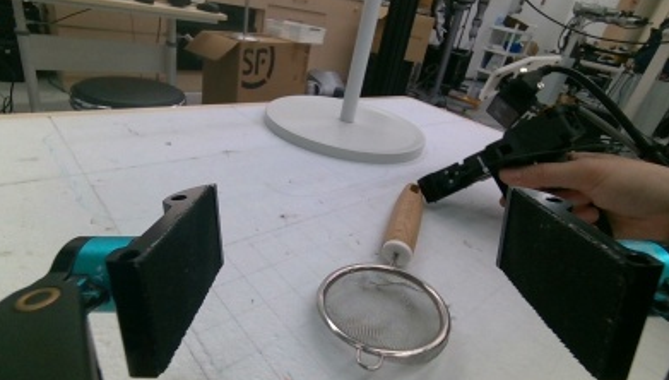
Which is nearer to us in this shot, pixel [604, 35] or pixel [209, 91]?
pixel [209, 91]
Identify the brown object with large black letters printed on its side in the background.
It is a cardboard box.
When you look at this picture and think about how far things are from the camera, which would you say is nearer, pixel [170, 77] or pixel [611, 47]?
pixel [170, 77]
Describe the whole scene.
A mesh strainer with a wooden handle lies on a scuffed white table, between two black gripper jaws in the foreground. A hand on the right holds a black device near the end of the strainer's handle, and a round white base with a pole stands farther back on the table. Behind it is a cluttered workspace with a cardboard box, a black stool and various equipment.
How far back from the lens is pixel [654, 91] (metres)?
~2.68 metres
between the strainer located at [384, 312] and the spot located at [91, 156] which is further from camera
the spot located at [91, 156]
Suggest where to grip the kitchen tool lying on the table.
Grip it around its handle.
